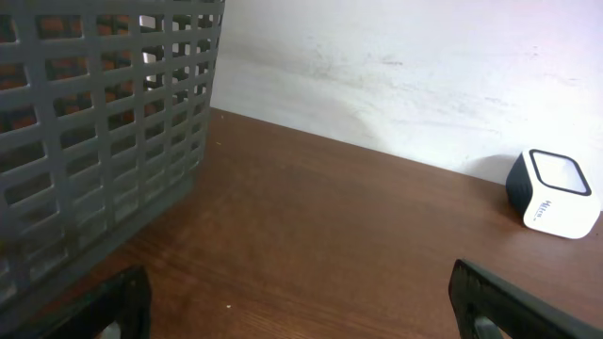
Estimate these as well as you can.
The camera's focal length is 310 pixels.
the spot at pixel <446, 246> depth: 0.388 m
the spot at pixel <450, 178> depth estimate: 0.559 m
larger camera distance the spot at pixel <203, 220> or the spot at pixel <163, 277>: The spot at pixel <203, 220>
